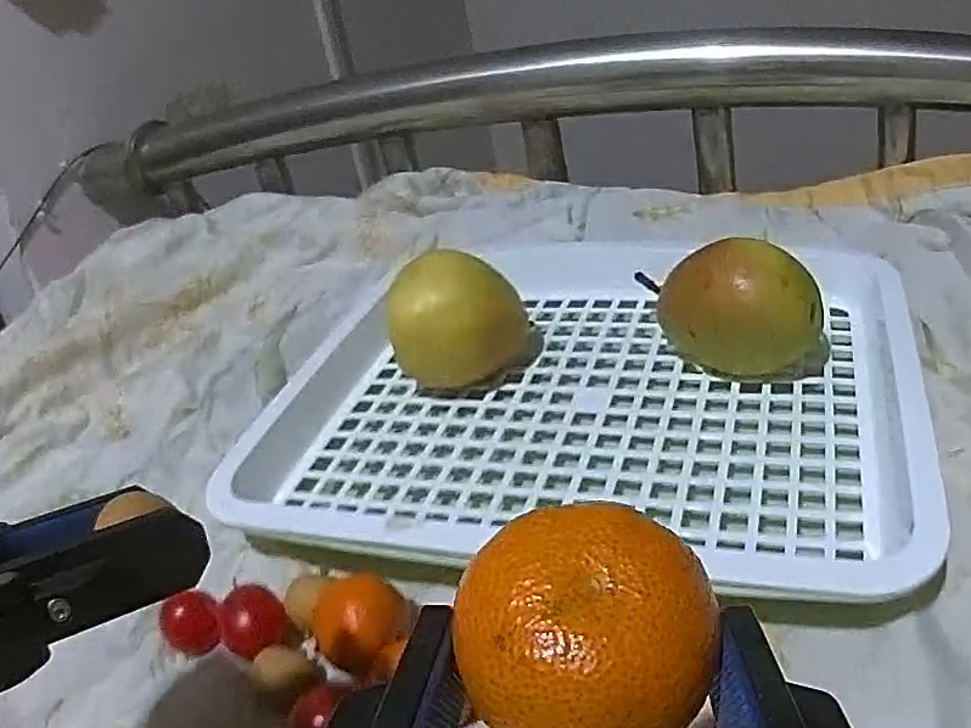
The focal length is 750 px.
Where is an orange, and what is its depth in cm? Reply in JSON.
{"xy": [587, 617], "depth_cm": 9.9}
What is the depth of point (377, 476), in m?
0.35
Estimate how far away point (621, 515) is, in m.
0.11
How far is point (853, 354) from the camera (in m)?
0.38
